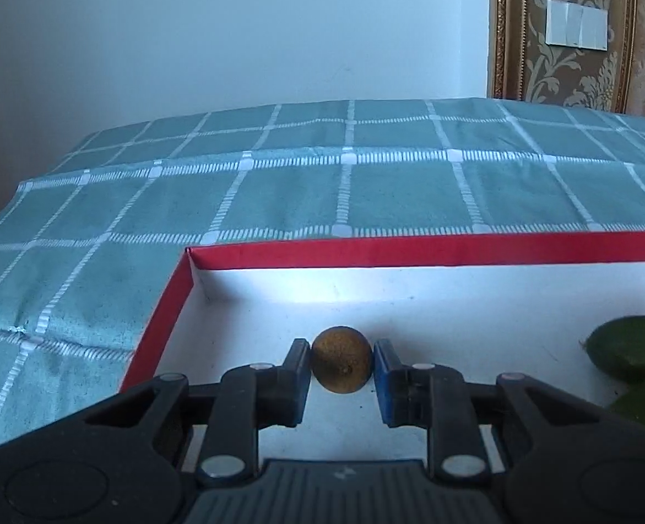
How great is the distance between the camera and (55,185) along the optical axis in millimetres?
374

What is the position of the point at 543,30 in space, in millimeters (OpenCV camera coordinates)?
(398, -421, 583)

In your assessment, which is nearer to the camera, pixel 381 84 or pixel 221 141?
pixel 221 141

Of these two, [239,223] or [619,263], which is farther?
[239,223]

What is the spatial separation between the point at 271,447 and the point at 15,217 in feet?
1.219

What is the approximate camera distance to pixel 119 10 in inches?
20.65

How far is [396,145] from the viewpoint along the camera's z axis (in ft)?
1.184

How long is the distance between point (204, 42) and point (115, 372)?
1.935ft

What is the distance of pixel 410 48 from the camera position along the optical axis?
25.72 inches

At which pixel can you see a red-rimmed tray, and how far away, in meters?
[439, 250], 0.190 meters

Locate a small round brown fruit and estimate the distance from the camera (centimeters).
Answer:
[342, 356], 14.7 centimeters

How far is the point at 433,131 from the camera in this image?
14.99 inches

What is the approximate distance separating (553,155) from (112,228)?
387 millimetres

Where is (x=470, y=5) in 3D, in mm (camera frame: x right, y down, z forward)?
(257, -454, 590)

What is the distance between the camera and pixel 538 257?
0.609ft

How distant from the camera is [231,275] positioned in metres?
0.203

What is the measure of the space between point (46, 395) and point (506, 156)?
1.253 feet

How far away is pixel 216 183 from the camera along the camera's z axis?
33.2 centimetres

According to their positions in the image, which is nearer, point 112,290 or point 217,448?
point 217,448
